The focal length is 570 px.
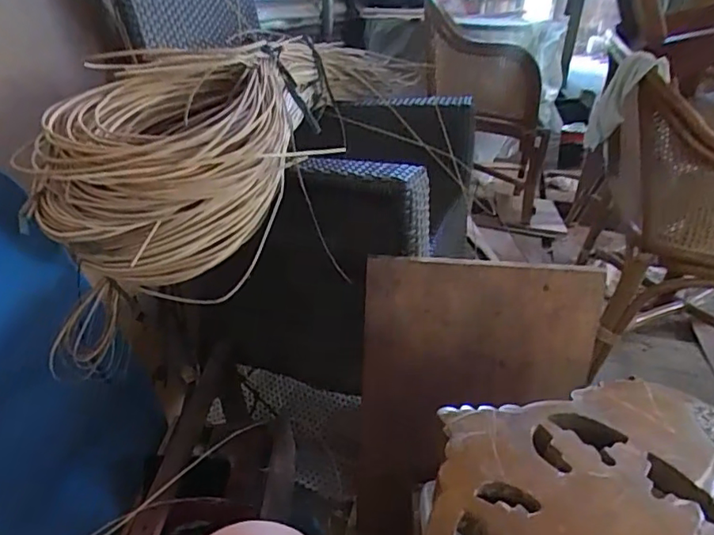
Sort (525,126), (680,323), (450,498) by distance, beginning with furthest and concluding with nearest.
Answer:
(525,126), (680,323), (450,498)

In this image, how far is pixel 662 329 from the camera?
1.606 metres

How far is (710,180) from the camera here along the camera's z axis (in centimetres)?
107.0

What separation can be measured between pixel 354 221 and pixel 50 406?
499mm

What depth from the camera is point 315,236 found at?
0.936m

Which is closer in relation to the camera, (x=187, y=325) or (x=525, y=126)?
(x=187, y=325)

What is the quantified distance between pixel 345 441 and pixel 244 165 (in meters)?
0.687

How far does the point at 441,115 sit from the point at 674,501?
101.6 centimetres

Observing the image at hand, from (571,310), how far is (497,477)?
19.49 inches

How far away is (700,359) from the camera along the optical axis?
5.038 ft

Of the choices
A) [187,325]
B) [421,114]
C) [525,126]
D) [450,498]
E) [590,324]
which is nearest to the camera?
[450,498]

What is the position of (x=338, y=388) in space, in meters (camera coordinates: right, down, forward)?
(-0.037, 0.239, 1.138)

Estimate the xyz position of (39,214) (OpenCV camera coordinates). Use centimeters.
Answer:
(-36.4, -6.1, 65.9)

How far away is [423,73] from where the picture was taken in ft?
5.099

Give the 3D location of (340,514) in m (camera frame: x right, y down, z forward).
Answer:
(-0.030, 0.454, 1.054)

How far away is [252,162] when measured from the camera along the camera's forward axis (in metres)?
0.633

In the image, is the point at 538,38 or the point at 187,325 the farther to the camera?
the point at 538,38

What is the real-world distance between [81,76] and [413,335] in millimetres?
802

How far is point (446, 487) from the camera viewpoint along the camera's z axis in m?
0.369

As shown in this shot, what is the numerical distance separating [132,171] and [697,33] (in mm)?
1004

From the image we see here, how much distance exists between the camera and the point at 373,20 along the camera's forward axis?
2.148 meters

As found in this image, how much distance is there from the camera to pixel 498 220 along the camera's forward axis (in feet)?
6.800

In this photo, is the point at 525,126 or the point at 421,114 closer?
the point at 421,114
